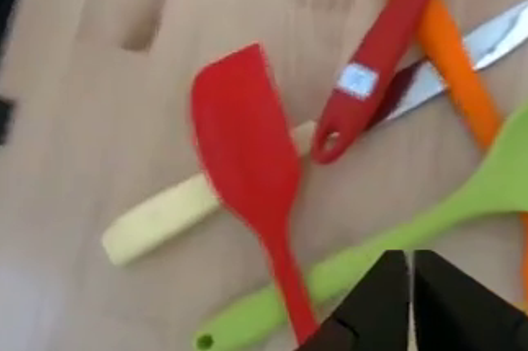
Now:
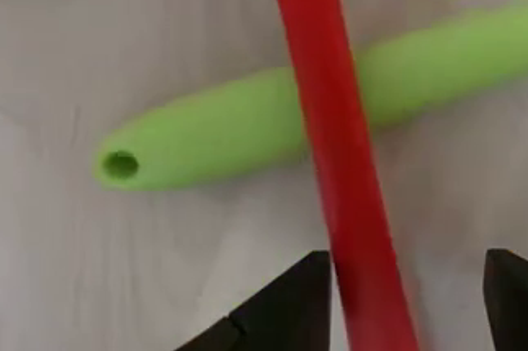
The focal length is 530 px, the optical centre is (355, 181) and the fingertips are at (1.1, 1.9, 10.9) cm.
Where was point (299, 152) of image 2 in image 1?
[284, 322]
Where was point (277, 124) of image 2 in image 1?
[274, 310]
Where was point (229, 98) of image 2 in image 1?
[253, 301]
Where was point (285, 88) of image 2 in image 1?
[275, 292]
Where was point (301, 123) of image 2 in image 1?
[283, 307]
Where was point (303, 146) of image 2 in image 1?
[285, 318]
